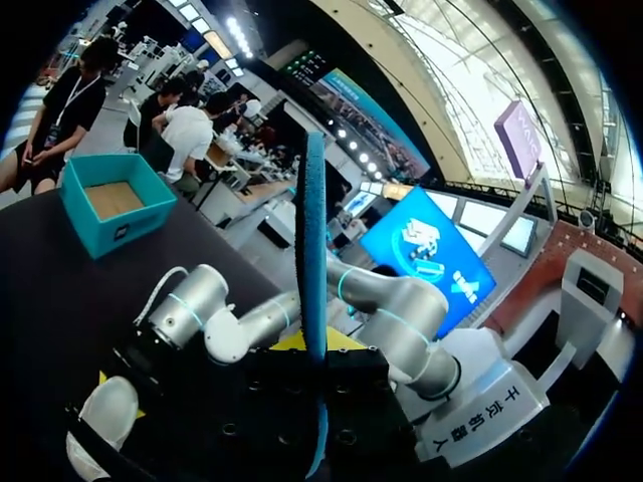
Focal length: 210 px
Distance of the spot at (415, 90) from the lens, in m? Answer in a sentence.
Answer: That's 3.96 m.
What depth does the camera see the spot at (226, 173) at, in m? Tell me briefly.
Answer: Estimated at 2.18 m.
Now determine: the spot at (200, 330) or the spot at (458, 298), which is farther from the camera? Tell me briefly.
Answer: Probably the spot at (458, 298).
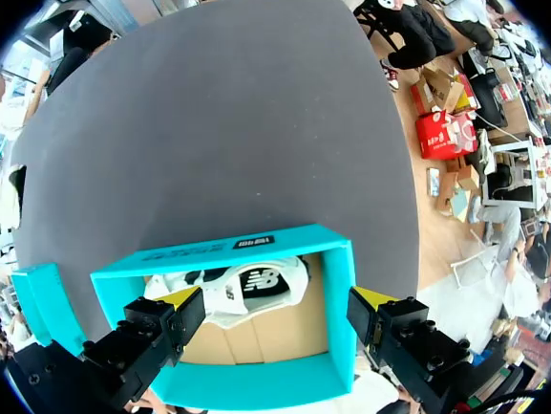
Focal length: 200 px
Distance of the spot at (285, 44) from the lens, in m? Answer in a sentence.
Answer: That's 0.33 m.
What depth does the camera see the spot at (295, 254) at, in m? Tell me briefly.
Answer: Estimated at 0.21 m.
Now determine: the spot at (336, 293) or the spot at (163, 103), which is farther from the camera? Tell me briefly.
Answer: Probably the spot at (163, 103).
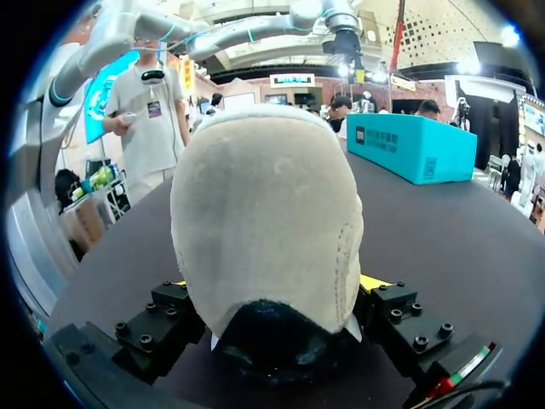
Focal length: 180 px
Distance of the spot at (364, 259) from the lens, in m? Answer in a sentence.
Answer: That's 0.15 m.
What depth does the camera see the spot at (324, 66) at, in m? Tell me briefly.
Answer: Estimated at 4.76 m.
Now determine: the spot at (364, 157) or the spot at (395, 181), which is farther from the camera? Tell me briefly.
Answer: Probably the spot at (364, 157).
